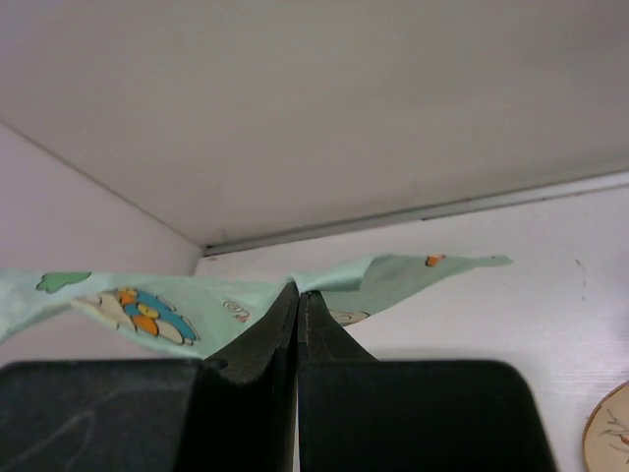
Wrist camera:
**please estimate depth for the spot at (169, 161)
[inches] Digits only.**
29.2

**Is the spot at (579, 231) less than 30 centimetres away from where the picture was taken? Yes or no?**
No.

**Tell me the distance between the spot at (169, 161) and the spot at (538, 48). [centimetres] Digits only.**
61.9

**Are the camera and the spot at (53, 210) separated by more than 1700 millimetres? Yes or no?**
No.

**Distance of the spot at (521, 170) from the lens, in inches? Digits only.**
24.5

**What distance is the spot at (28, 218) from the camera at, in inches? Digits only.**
28.2

